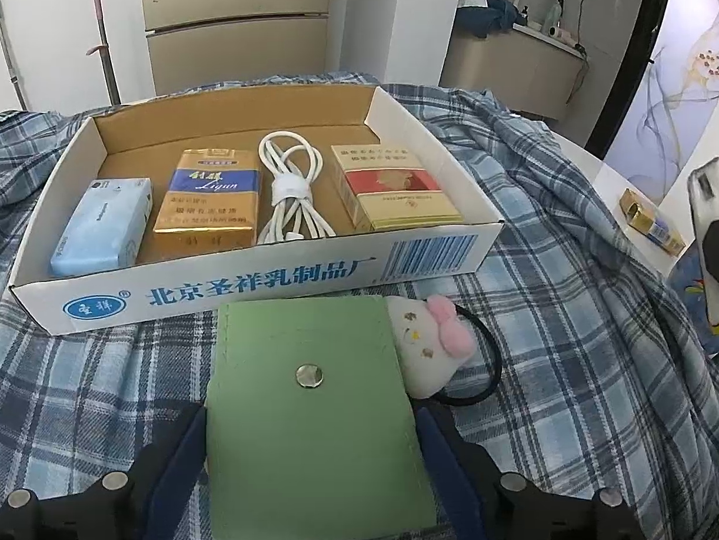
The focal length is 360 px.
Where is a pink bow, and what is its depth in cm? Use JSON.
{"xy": [458, 337], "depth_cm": 14.0}
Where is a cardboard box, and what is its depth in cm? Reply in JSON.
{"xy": [255, 287], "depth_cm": 15.8}
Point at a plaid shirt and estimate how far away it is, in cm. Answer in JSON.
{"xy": [19, 387], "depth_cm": 13.5}
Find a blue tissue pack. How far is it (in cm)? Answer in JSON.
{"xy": [102, 234], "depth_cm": 15.7}
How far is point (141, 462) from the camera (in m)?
0.078
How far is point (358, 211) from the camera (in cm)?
19.4
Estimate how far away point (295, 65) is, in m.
0.911
